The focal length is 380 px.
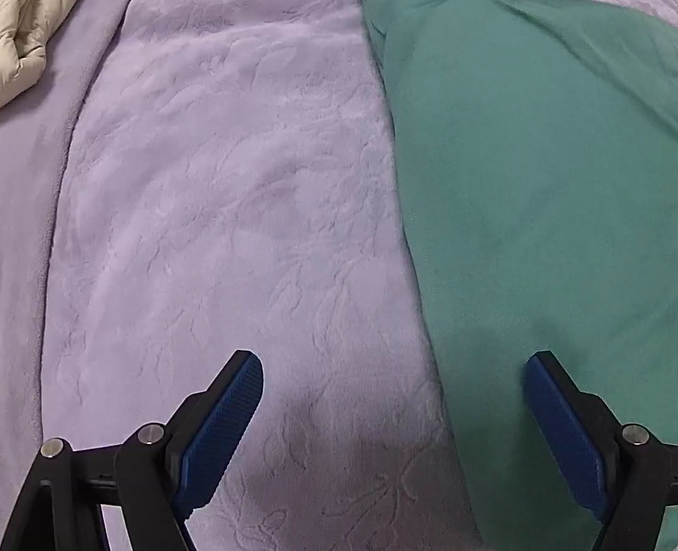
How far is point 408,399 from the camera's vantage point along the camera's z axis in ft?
0.587

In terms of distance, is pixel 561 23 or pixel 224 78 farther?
pixel 224 78

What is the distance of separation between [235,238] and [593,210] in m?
0.180

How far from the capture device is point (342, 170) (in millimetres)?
210

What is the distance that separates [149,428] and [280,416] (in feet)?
0.355

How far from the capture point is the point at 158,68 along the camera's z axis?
254 millimetres

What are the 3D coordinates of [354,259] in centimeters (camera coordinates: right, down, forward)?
(0.8, -0.8, 20.0)

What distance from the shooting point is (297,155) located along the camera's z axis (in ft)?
0.696

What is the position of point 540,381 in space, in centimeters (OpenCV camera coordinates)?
(6.0, 3.3, 10.2)

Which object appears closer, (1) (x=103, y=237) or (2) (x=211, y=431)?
(2) (x=211, y=431)

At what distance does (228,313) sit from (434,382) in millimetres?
111

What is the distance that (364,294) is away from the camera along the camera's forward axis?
195mm

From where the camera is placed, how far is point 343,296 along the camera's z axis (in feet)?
0.640

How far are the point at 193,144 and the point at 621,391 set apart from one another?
10.19 inches

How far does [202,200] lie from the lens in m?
0.213

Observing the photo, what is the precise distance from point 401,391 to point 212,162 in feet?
0.550

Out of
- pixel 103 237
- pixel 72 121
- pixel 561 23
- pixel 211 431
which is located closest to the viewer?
pixel 211 431

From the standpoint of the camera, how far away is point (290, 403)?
0.182 metres

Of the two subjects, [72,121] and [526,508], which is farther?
[72,121]

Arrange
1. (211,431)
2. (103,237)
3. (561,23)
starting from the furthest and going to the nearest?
(103,237), (561,23), (211,431)

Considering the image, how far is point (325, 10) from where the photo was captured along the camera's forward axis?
22.9cm

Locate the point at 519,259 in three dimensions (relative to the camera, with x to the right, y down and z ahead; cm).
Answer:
(7.0, -0.6, 13.7)

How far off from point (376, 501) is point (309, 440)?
4.5 centimetres
